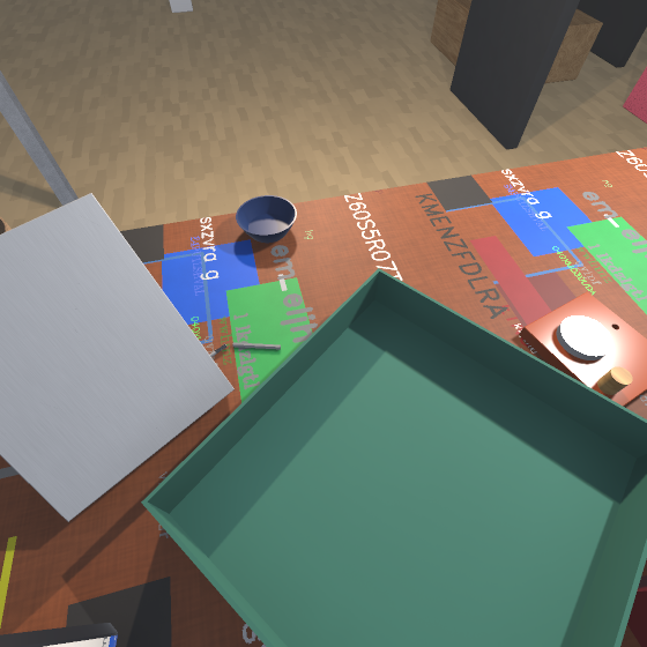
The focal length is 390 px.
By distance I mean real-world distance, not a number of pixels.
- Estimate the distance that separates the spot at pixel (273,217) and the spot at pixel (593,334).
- ~28.8 centimeters
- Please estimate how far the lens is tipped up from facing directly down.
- ~35 degrees
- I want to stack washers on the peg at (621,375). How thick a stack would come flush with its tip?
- ~1.6 centimeters
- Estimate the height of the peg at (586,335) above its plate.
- ~0.6 centimeters
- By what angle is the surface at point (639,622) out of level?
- ~90 degrees
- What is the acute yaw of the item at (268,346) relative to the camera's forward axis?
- ~86 degrees
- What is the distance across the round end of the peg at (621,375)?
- ~1.3 centimeters
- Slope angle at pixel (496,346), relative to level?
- ~89 degrees
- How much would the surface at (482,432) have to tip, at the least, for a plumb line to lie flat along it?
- ~90 degrees
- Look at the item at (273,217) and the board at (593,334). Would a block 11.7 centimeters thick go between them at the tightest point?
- yes
